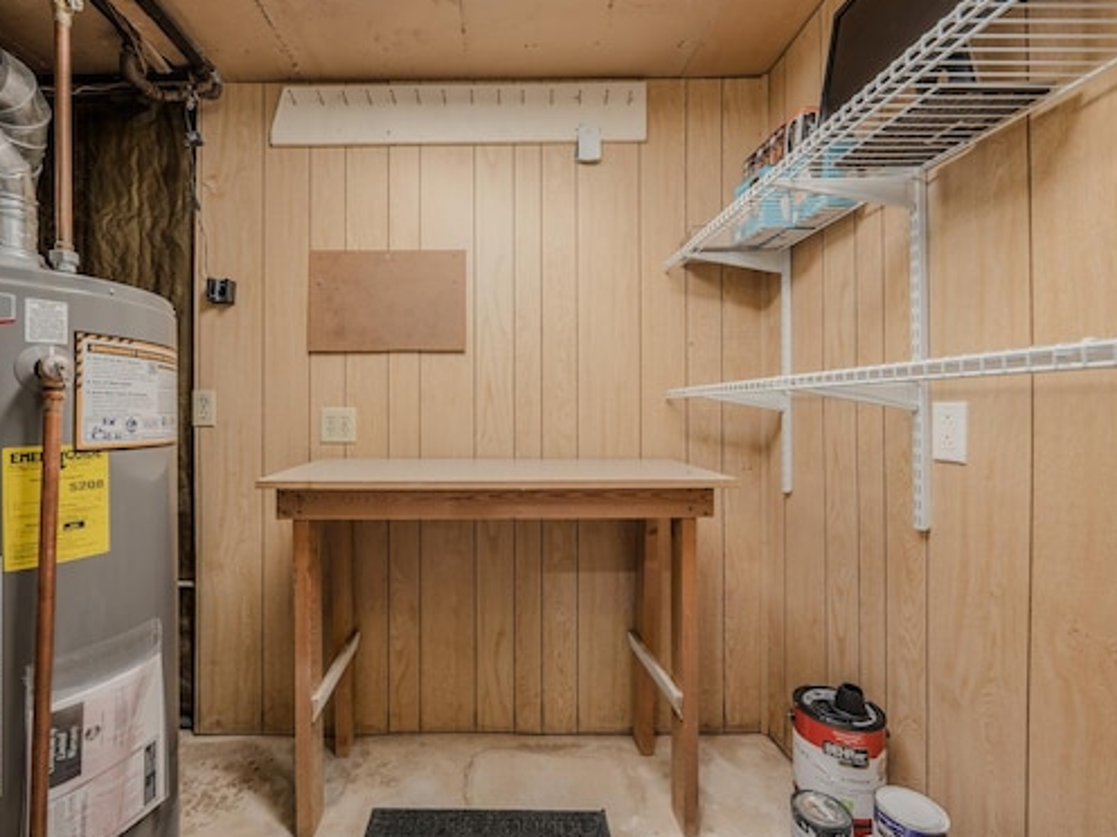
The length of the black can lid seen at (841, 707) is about 16.8 centimetres.
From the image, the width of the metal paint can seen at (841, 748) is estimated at 16.5 centimetres.
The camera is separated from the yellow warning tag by 87.5 centimetres.
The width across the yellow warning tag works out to 15.3 centimetres.
